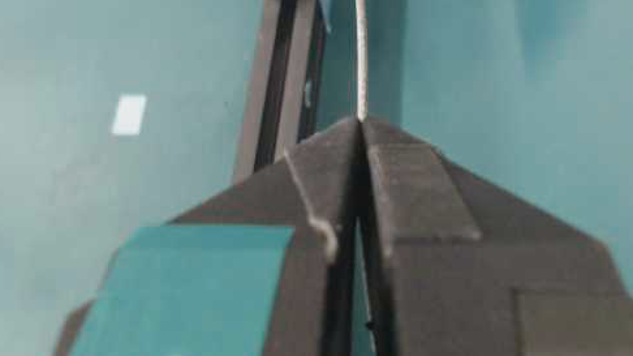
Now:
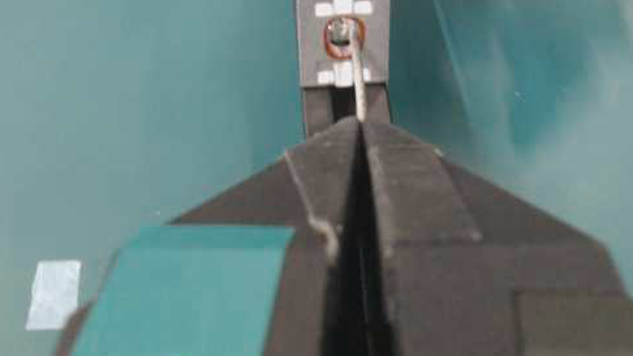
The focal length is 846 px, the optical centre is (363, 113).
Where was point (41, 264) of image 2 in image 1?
[121, 96]
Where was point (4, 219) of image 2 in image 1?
[105, 71]
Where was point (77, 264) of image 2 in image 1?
[143, 98]
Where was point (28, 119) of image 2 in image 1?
[125, 9]
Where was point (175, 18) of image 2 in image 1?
out of view
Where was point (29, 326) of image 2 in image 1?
[113, 132]
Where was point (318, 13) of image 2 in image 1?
out of view
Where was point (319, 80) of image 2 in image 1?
out of view
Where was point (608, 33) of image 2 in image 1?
out of view
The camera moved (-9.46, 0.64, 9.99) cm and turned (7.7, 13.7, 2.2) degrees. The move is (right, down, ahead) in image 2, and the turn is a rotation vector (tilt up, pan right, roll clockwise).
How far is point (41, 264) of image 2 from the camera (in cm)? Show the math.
Same point in image 1: (121, 96)
Lens distortion: small
With the camera's turn undone = (121, 96) rotated by (-7.7, -13.7, -2.2) degrees = (-120, 230)
Parallax in x = -120 - 41 = -161 px
Pixels from centre = -120 - 363 = -483 px
Depth = (focal length * move right - pixels from centre * move ahead) / parallax = (846 * (-9.46) - (-483) * 9.99) / (-161) = (-8003.16 - (-4825.17)) / (-161) = -3177.99 / (-161) = 19.7 cm
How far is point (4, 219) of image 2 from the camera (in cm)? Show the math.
Same point in image 1: (105, 71)
Lens distortion: small
With the camera's turn undone = (105, 71) rotated by (-7.7, -13.7, -2.2) degrees = (-139, 202)
Parallax in x = -139 - 4 = -143 px
Pixels from centre = -139 - 363 = -502 px
Depth = (focal length * move right - pixels from centre * move ahead) / parallax = (846 * (-9.46) - (-502) * 9.99) / (-143) = (-8003.16 - (-5014.98)) / (-143) = -2988.18 / (-143) = 20.9 cm
